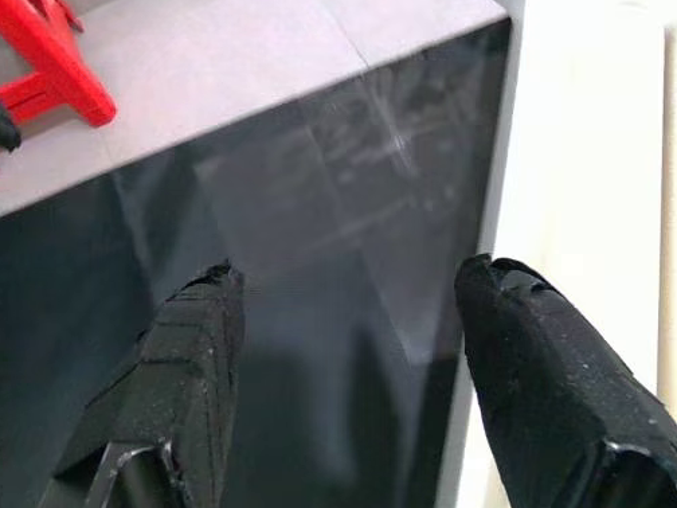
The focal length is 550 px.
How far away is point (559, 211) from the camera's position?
7.16 inches

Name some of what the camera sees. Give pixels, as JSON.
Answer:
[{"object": "red stool", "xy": [18, 28]}]

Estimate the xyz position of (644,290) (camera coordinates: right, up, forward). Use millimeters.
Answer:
(91, -11, 169)

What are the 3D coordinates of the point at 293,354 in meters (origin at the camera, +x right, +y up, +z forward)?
(-0.017, -0.036, 0.199)

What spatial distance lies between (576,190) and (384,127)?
0.078 meters

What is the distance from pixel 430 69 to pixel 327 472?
163mm

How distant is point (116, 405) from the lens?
0.207 feet

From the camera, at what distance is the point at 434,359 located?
0.653 ft

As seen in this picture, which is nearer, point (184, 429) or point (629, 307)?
point (184, 429)

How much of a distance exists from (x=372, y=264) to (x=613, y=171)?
3.49 inches

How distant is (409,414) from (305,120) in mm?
123

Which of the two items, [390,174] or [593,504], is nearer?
[593,504]

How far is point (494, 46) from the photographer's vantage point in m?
0.231

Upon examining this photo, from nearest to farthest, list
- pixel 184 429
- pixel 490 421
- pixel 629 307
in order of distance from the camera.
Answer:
pixel 184 429 < pixel 490 421 < pixel 629 307

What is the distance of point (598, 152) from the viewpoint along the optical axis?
7.38 inches

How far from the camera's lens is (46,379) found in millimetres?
198

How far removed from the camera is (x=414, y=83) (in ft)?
0.744

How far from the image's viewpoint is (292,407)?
19.1 centimetres
